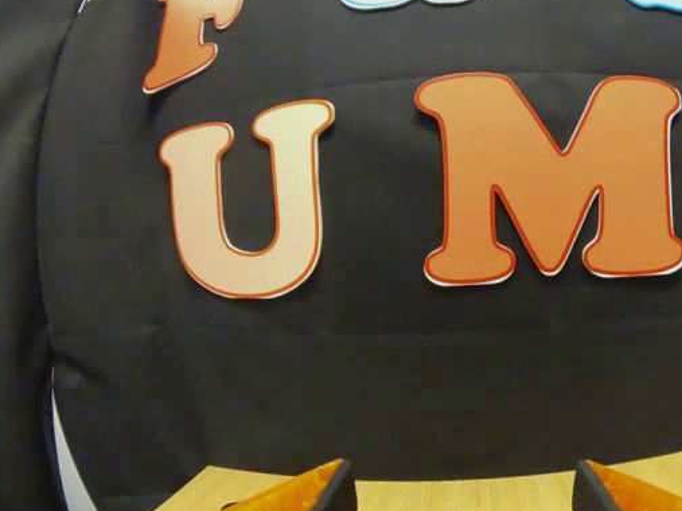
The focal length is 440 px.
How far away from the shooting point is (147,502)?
66.6 cm

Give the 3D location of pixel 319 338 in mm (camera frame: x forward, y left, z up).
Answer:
(603, 34, -131)

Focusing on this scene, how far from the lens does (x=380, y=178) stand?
566 millimetres

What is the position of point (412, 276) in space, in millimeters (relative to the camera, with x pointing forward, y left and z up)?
(556, -93, -31)

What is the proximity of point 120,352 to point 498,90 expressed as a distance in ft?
2.637

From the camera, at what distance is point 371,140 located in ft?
1.869

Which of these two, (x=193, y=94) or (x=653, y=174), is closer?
(x=653, y=174)

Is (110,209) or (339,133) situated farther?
(110,209)

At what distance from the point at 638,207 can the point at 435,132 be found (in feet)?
0.962

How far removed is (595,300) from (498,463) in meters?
0.319

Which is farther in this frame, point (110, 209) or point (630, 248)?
point (110, 209)

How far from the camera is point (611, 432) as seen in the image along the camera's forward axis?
49.6 cm

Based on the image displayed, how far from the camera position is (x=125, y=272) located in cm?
71.5

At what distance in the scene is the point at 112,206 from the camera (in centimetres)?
72.8

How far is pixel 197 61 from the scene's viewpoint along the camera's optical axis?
2.370ft

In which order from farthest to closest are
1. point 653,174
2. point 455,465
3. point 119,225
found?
point 119,225
point 455,465
point 653,174

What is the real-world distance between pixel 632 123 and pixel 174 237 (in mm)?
718

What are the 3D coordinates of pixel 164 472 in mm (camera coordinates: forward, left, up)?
(734, 400, -481)

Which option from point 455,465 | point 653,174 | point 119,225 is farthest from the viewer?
point 119,225

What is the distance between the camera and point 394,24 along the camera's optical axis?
0.582 m

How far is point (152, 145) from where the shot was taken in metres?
0.711

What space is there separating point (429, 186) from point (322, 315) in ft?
0.813
